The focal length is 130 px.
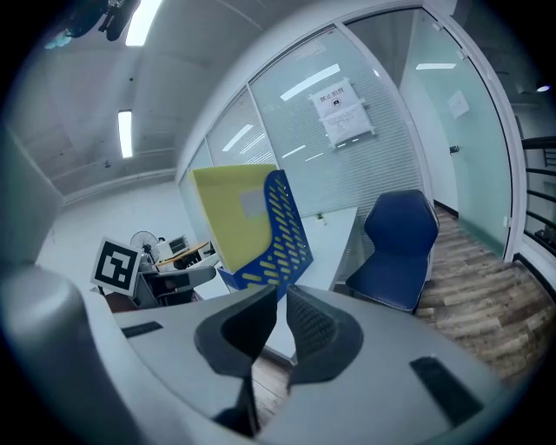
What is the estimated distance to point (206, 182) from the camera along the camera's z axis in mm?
213

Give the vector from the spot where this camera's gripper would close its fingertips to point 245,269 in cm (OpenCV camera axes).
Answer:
(-5.9, 3.9, 12.9)

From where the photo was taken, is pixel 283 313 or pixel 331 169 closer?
pixel 283 313

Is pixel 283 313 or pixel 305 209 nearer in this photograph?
pixel 283 313

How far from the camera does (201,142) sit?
5.969ft

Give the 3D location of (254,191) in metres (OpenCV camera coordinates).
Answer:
(-0.057, -0.066, 0.286)

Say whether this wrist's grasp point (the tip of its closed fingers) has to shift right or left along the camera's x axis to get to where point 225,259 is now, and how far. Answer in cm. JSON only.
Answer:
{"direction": "left", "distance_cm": 9.1}

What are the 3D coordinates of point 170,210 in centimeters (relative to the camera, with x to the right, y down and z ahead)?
(-298.6, -28.5, 296.4)

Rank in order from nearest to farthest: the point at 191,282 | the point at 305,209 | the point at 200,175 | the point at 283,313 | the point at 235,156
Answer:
the point at 191,282
the point at 200,175
the point at 283,313
the point at 305,209
the point at 235,156

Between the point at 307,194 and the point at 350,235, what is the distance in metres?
0.662

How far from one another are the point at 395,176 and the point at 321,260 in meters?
0.819

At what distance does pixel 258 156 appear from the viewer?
1.285 m

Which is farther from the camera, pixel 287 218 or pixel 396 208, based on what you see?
pixel 396 208

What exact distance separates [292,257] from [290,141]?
3.450 ft

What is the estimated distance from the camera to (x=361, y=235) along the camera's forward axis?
0.945 m

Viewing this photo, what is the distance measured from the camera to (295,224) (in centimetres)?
37.4

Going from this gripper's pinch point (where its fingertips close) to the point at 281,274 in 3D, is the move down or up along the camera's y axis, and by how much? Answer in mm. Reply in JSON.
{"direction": "down", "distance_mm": 73}

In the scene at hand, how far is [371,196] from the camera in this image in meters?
0.824

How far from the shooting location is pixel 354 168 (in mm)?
831

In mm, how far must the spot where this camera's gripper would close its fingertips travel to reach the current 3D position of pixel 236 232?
159

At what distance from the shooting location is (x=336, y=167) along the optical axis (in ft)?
2.963

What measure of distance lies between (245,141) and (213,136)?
0.759 meters

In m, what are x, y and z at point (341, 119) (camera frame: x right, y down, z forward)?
(0.438, -0.726, 0.749)

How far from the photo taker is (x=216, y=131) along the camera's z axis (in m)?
1.547

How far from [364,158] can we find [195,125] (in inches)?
106.06

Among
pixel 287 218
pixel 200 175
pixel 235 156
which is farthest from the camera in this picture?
pixel 235 156

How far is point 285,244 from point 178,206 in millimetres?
4009
